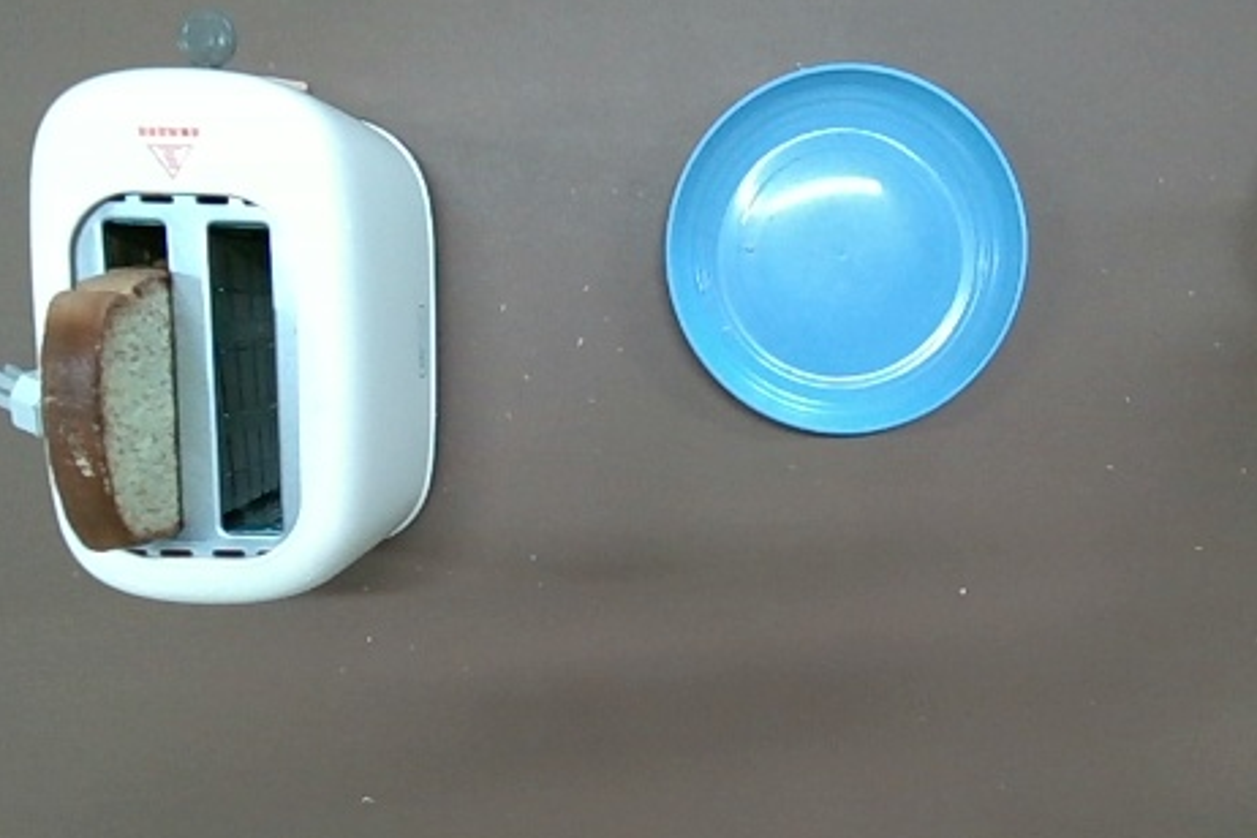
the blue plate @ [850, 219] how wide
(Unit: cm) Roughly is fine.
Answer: 20 centimeters.
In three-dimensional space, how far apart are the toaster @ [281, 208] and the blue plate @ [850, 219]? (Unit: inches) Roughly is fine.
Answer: 12 inches.
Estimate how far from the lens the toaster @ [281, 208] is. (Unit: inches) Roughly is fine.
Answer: 17 inches.
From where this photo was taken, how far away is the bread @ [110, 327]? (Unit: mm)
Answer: 378 millimeters.
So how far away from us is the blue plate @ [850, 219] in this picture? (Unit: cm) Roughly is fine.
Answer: 59 centimeters.
